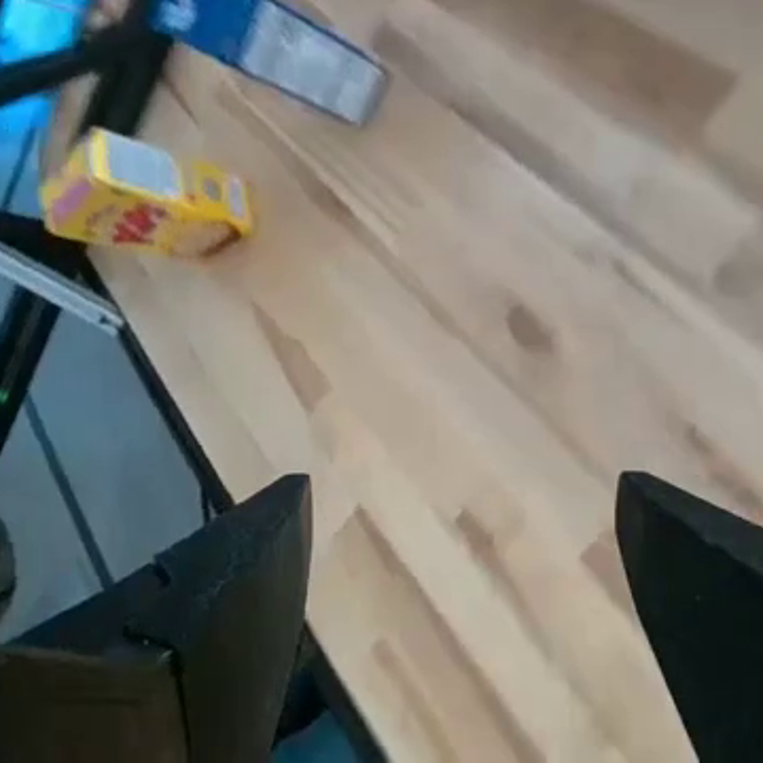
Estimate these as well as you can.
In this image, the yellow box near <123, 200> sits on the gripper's left.
